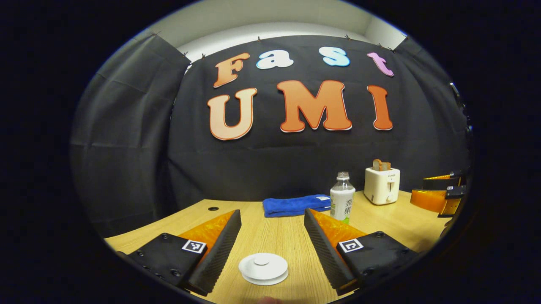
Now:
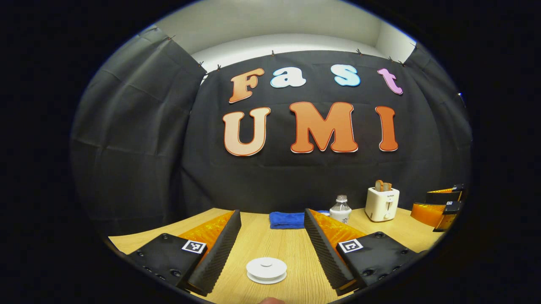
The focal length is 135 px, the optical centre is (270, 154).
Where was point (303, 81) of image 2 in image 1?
[291, 62]
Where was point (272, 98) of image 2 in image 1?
[258, 79]
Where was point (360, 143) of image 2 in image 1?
[354, 121]
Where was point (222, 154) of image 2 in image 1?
[209, 140]
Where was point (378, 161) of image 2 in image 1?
[373, 140]
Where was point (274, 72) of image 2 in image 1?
[260, 55]
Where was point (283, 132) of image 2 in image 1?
[271, 112]
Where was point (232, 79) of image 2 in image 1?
[217, 65]
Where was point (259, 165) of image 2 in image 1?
[248, 148]
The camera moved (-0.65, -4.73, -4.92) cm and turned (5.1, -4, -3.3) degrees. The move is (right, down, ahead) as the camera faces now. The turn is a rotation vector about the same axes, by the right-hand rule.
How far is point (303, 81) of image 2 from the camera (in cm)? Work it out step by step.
Match in image 1: (291, 62)
Lens distortion: too large to triangulate
Estimated depth ≈ 78.3 cm
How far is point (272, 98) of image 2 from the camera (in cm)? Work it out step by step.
Match in image 1: (258, 79)
Lens distortion: too large to triangulate
Estimated depth ≈ 81.6 cm
